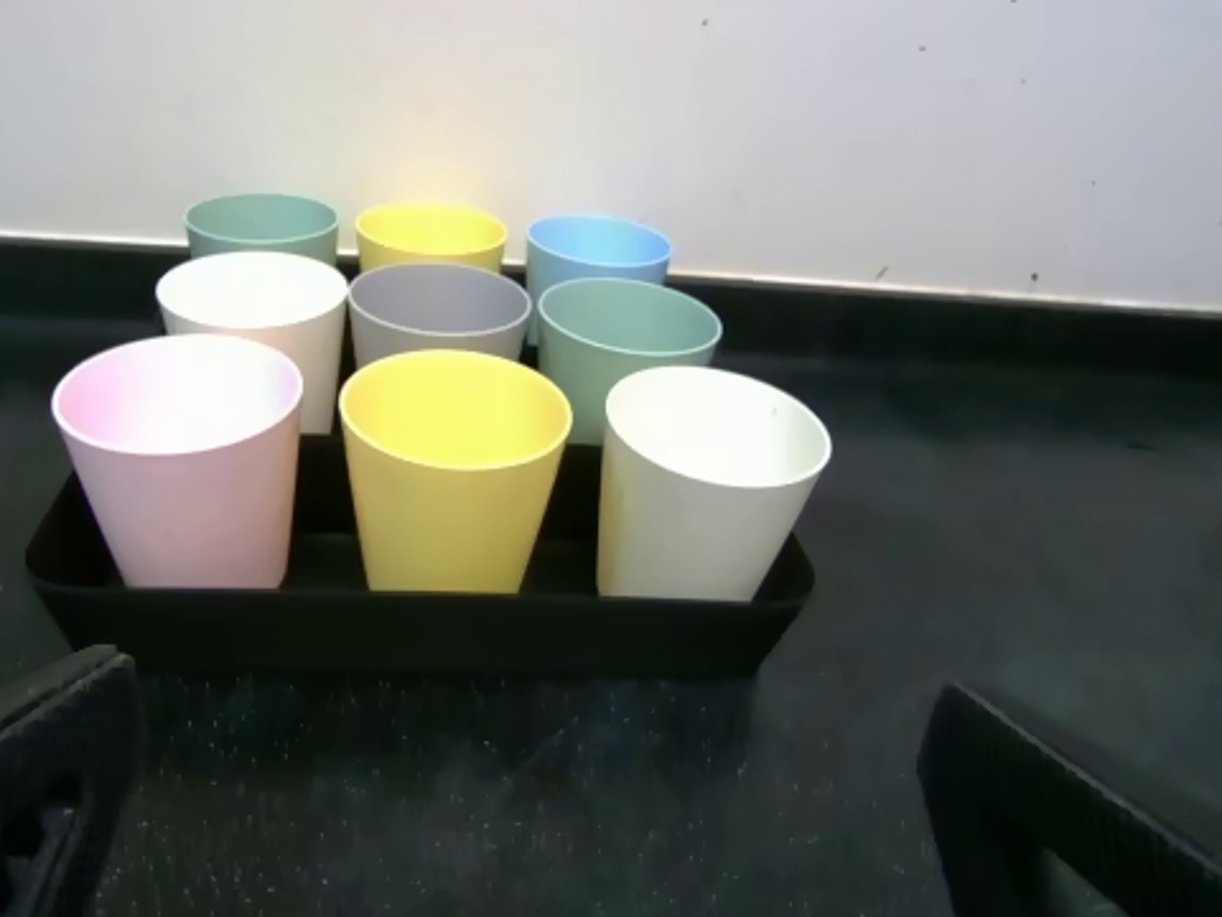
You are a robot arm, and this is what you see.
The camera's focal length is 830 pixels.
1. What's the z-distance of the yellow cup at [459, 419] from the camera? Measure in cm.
~30.0 centimetres
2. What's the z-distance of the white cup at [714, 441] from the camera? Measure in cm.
~30.6 centimetres
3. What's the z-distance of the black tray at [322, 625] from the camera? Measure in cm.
~26.6 centimetres
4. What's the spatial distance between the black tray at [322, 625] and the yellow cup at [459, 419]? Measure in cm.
~8.8 centimetres
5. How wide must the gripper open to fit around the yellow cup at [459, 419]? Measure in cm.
~6.5 centimetres
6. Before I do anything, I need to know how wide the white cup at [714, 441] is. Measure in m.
~0.064 metres
